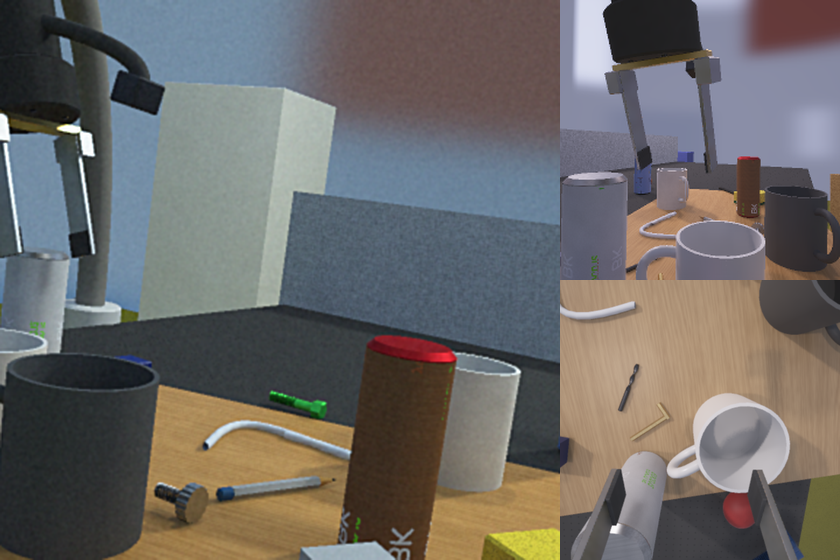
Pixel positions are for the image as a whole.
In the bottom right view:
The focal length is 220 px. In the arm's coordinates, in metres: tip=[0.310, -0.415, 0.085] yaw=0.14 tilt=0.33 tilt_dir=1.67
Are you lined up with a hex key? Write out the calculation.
Hex key: pixel (652, 424)
Going straight down, the gripper lands at: (686, 424)
Offset right in the picture: about -0.040 m
Offset up in the picture: about 0.001 m
Picture right, in the arm's axes = (cos(yaw), sin(yaw)) = (cos(0.14), sin(0.14)) = (0.990, 0.140)
Picture up, in the arm's axes = (-sin(yaw), cos(yaw)) = (-0.140, 0.990)
Move = offset right * picture right + offset up * picture up = -0.040 * (0.990, 0.140) + 0.001 * (-0.140, 0.990) = (-0.040, -0.005) m
Goal = tip + move = (0.310, -0.415) + (-0.040, -0.005) = (0.270, -0.420) m
Length of the move = sqrt((-0.040)^2 + (-0.005)^2) = 0.040 m
Lined up (within 0.02 m)? 0.040 >= 0.02, so no
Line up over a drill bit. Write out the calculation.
Drill bit: pixel (628, 389)
Going straight down, the gripper lands at: (686, 424)
Offset right in the picture: about -0.068 m
Offset up in the picture: about 0.042 m
Picture right, in the arm's axes = (cos(yaw), sin(yaw)) = (cos(0.14), sin(0.14)) = (0.990, 0.140)
Picture up, in the arm's axes = (-sin(yaw), cos(yaw)) = (-0.140, 0.990)
Move = offset right * picture right + offset up * picture up = -0.068 * (0.990, 0.140) + 0.042 * (-0.140, 0.990) = (-0.073, 0.032) m
Goal = tip + move = (0.310, -0.415) + (-0.073, 0.032) = (0.237, -0.383) m
Length of the move = sqrt((-0.073)^2 + 0.032^2) = 0.080 m
Lined up before the move (within 0.02 m)? 0.080 >= 0.02, so no
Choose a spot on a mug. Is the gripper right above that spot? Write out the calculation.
Mug: pixel (734, 443)
Going straight down, the gripper lands at: (686, 424)
Offset right in the picture: about 0.059 m
Offset up in the picture: about -0.021 m
Picture right, in the arm's axes = (cos(yaw), sin(yaw)) = (cos(0.14), sin(0.14)) = (0.990, 0.140)
Picture up, in the arm's axes = (-sin(yaw), cos(yaw)) = (-0.140, 0.990)
Move = offset right * picture right + offset up * picture up = 0.059 * (0.990, 0.140) + (-0.021) * (-0.140, 0.990) = (0.061, -0.013) m
Goal = tip + move = (0.310, -0.415) + (0.061, -0.013) = (0.371, -0.428) m
Length of the move = sqrt(0.061^2 + (-0.013)^2) = 0.062 m
Lined up (within 0.02 m)? 0.062 >= 0.02, so no
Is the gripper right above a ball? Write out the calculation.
Ball: pixel (738, 510)
Going straight down, the gripper lands at: (686, 424)
Offset right in the picture: about 0.060 m
Offset up in the picture: about -0.089 m
Picture right, in the arm's axes = (cos(yaw), sin(yaw)) = (cos(0.14), sin(0.14)) = (0.990, 0.140)
Picture up, in the arm's axes = (-sin(yaw), cos(yaw)) = (-0.140, 0.990)
Move = offset right * picture right + offset up * picture up = 0.060 * (0.990, 0.140) + (-0.089) * (-0.140, 0.990) = (0.072, -0.080) m
Goal = tip + move = (0.310, -0.415) + (0.072, -0.080) = (0.382, -0.495) m
Length of the move = sqrt(0.072^2 + (-0.080)^2) = 0.108 m
Lined up (within 0.02 m)? 0.108 >= 0.02, so no
